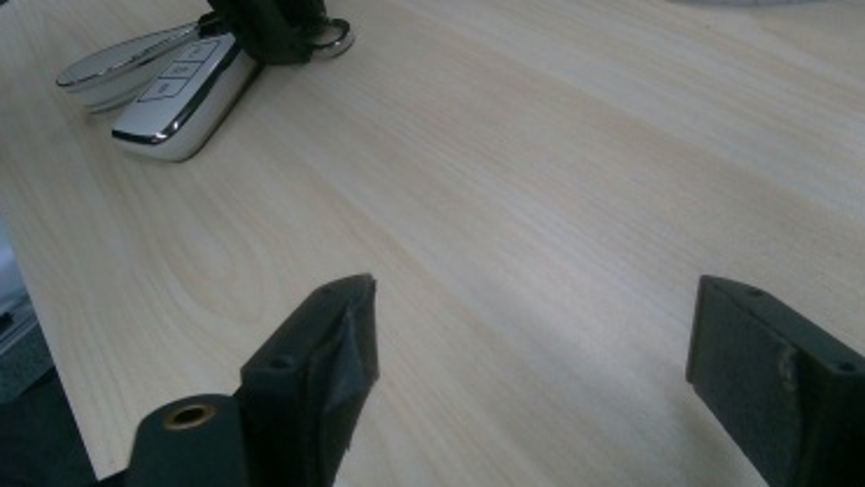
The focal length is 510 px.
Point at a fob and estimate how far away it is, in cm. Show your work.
Position in the image: (169, 120)
Opposite edges: (138, 153), (238, 49)
Size in the image = √((238 - 138)² + (153 - 49)²) = 144 px
True size ≈ 6.1 cm
Distance from the camera = focal length × true size / size in the image = 510 × 6.1 / 144 = 21.6 cm
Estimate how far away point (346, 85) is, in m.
0.210
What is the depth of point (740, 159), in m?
0.147
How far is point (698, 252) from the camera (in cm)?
13.7
